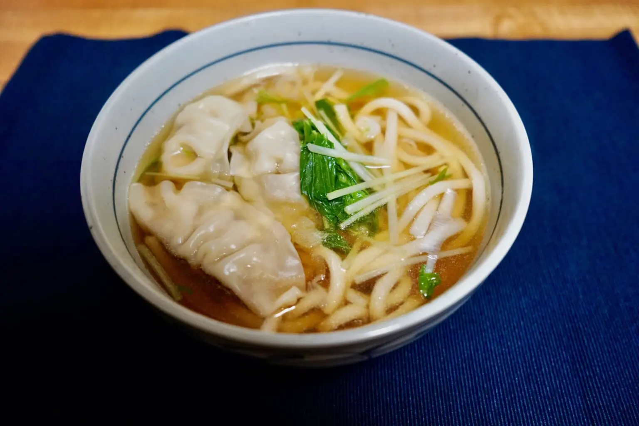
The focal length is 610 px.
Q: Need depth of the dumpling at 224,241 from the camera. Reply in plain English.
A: Close to 21.9 cm.
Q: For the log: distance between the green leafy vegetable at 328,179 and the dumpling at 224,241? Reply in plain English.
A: I'd say 4.7 cm.
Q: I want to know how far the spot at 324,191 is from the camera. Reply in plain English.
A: 23.4 cm.
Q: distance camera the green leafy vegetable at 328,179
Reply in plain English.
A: Maybe 23.5 cm.
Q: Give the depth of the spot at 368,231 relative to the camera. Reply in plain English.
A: It's 23.2 cm away.
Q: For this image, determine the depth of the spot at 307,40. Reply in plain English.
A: 27.0 cm.
